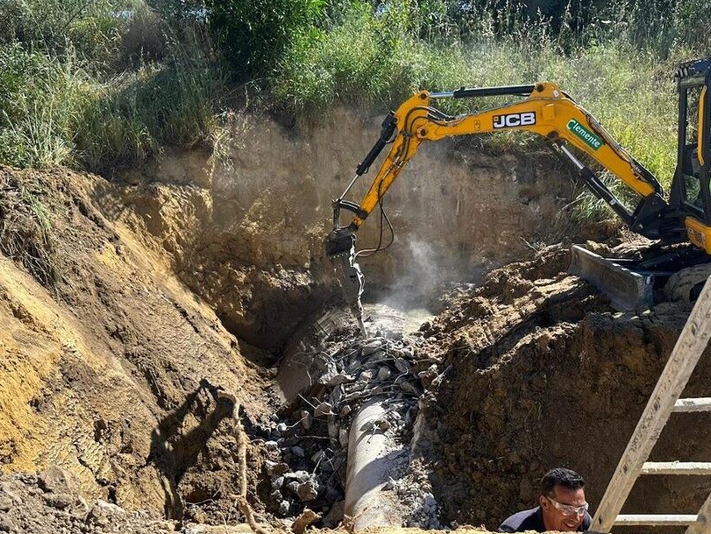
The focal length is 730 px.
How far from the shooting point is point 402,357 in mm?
7008

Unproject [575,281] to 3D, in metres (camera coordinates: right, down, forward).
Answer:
(2.12, 0.14, 7.06)

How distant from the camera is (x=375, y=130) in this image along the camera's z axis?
943 cm

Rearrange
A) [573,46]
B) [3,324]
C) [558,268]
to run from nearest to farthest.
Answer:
[3,324] → [558,268] → [573,46]

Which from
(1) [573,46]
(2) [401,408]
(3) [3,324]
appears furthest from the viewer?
(1) [573,46]

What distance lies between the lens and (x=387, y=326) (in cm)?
788

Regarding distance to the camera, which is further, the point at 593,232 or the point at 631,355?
the point at 593,232

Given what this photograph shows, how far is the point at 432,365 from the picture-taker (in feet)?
21.6

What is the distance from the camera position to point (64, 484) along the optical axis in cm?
392

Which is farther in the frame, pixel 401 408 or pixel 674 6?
pixel 674 6

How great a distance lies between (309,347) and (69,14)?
575 cm

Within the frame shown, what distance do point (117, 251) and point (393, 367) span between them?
2894 millimetres

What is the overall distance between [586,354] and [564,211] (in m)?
3.24

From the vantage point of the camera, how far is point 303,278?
8.80 m

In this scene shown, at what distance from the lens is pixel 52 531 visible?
337cm

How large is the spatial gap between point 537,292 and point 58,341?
4.27m

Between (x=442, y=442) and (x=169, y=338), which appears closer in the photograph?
(x=442, y=442)

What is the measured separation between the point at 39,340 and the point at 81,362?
0.36 m

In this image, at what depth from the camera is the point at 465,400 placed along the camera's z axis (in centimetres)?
603

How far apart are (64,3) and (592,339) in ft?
27.1

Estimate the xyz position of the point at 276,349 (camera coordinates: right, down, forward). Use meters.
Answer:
(-0.91, 0.96, 8.49)

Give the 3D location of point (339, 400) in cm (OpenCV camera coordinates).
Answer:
(-15, 124, 683)

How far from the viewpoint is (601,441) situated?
18.2 feet
